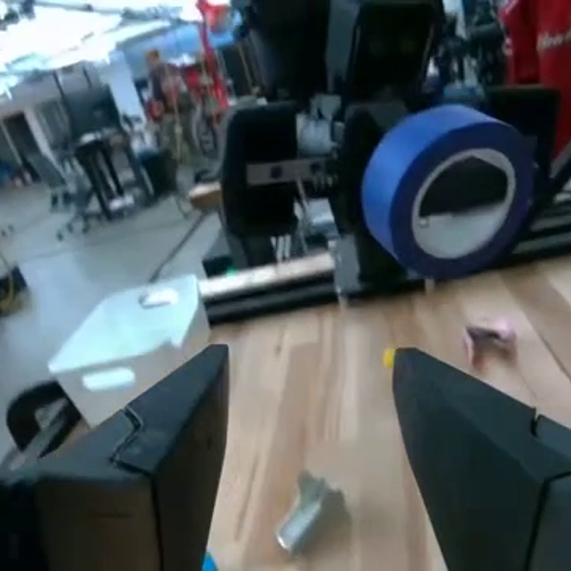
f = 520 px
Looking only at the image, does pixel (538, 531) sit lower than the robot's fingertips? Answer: yes
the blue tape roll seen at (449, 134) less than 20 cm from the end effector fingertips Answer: yes
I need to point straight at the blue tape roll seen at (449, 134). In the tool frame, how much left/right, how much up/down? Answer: right 5.1 cm / up 4.6 cm
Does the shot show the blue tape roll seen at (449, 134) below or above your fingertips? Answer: above
